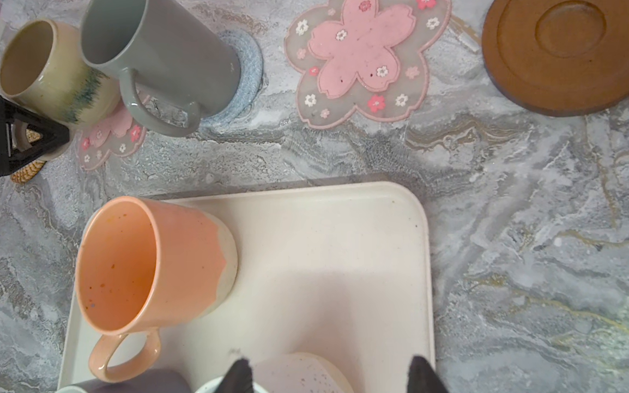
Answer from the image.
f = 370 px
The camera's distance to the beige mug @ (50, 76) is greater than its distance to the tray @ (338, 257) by 6.6 cm.
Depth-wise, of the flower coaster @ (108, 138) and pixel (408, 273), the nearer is pixel (408, 273).
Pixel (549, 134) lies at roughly 24.0 cm from the camera.
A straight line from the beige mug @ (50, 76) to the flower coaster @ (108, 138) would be 10.8 cm long.
